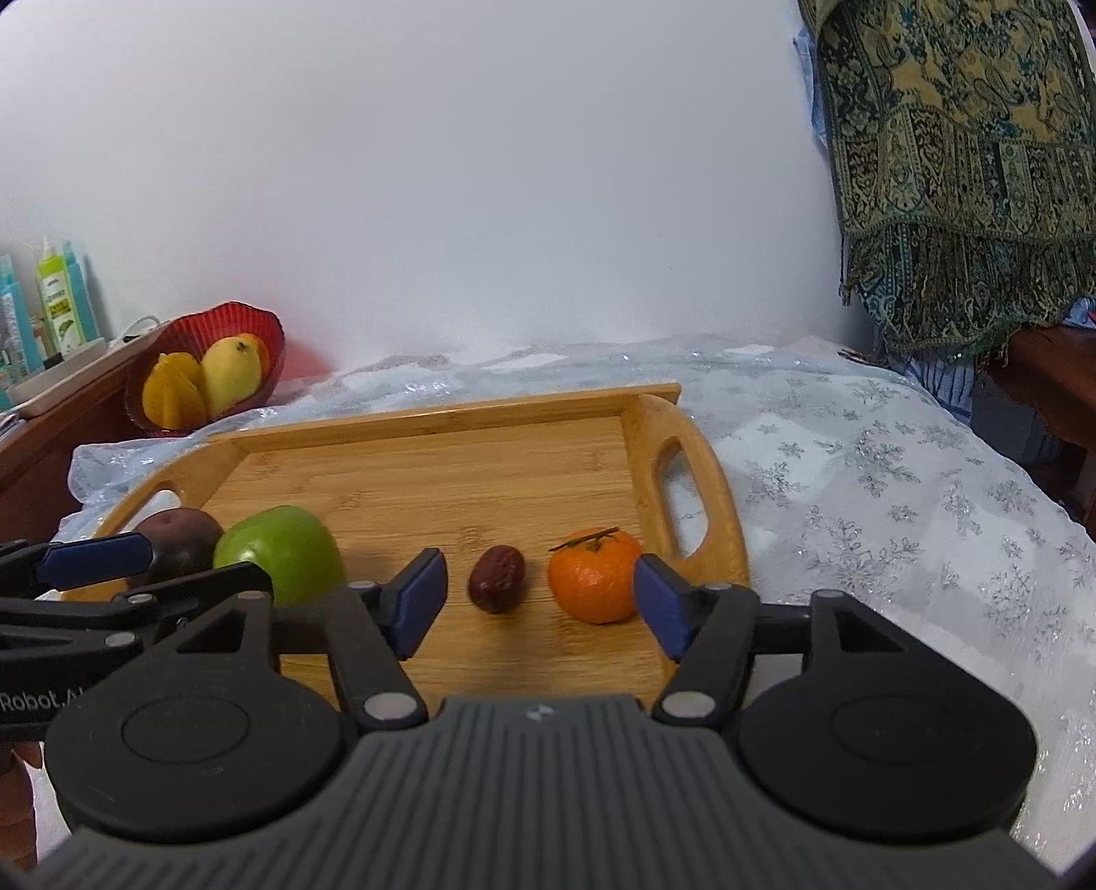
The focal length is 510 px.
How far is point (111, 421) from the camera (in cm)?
45.5
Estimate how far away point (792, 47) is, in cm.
44.4
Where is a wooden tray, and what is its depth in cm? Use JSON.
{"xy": [462, 480], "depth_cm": 30.2}
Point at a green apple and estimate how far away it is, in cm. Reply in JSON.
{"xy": [287, 542], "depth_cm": 17.9}
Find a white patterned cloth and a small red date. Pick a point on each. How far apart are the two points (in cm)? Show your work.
White patterned cloth: at (862, 489), depth ~ 25.4 cm
Small red date: at (496, 576), depth ~ 20.2 cm
Offset in the image plane ~ 20.5 cm
Depth offset = 25.4 - 20.2 = 5.2 cm
Straight-line distance = sqrt(offset in the image plane**2 + depth offset**2) = sqrt(20.5**2 + 5.2**2) = 21.1 cm
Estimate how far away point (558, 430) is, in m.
0.34
